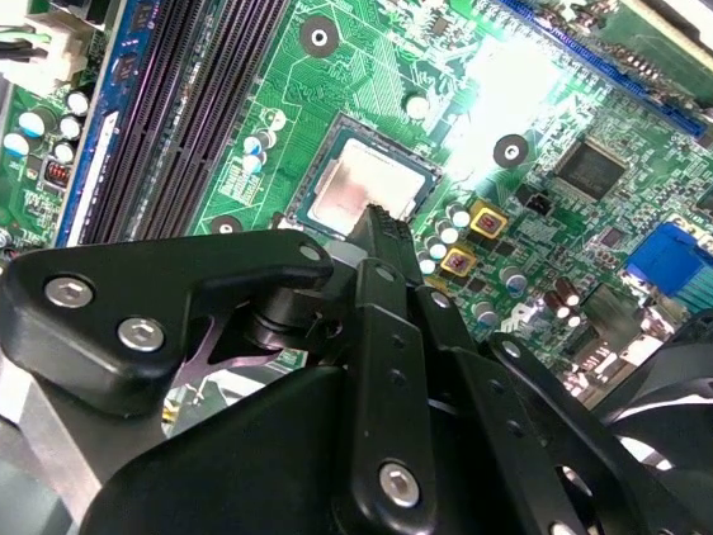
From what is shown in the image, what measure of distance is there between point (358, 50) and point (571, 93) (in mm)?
71

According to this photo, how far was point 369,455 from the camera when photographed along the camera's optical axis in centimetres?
6.5

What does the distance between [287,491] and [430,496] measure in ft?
0.061

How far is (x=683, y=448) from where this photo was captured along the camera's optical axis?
147mm

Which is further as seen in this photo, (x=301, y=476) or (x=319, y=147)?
(x=319, y=147)

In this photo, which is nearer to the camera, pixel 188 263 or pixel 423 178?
pixel 188 263

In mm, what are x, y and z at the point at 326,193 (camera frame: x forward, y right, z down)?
(177, -11, -26)

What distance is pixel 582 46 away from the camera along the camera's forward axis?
5.83 inches

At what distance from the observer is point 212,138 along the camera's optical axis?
0.546 feet

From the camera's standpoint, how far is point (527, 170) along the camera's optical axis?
17.9cm

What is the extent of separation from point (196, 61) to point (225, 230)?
0.195 feet

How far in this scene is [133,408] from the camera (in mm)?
69

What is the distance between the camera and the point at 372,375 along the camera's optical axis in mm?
80

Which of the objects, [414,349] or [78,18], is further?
[78,18]

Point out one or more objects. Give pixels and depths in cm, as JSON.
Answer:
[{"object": "cpu", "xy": [363, 194], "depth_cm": 17.7}]

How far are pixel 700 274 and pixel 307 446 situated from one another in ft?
0.523

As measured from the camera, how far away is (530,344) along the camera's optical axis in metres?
0.218

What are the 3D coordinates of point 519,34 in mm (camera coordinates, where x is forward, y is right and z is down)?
(157, 51, -72)
